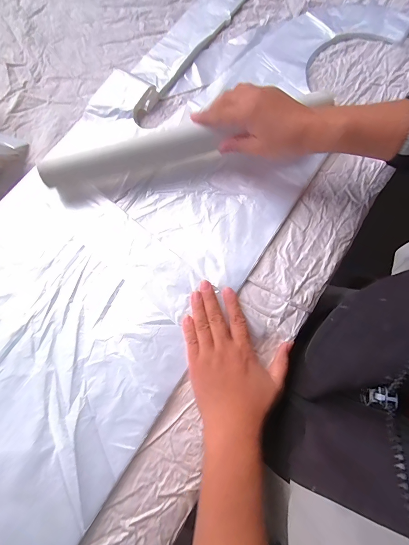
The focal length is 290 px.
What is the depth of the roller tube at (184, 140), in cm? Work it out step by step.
Opposite edges: (38, 172), (332, 103)
True size ≈ 36.7 cm
Apparent size = √((332 − 38)² + (172 − 103)²) = 302 px
Distance = focal length × true size / apparent size = 290 × 36.7 / 302 = 35.2 cm
